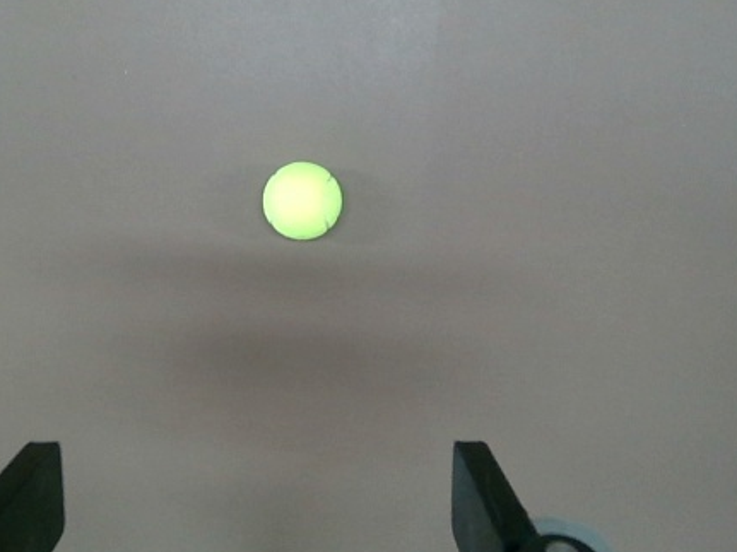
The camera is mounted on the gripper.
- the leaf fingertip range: not found
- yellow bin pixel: not found
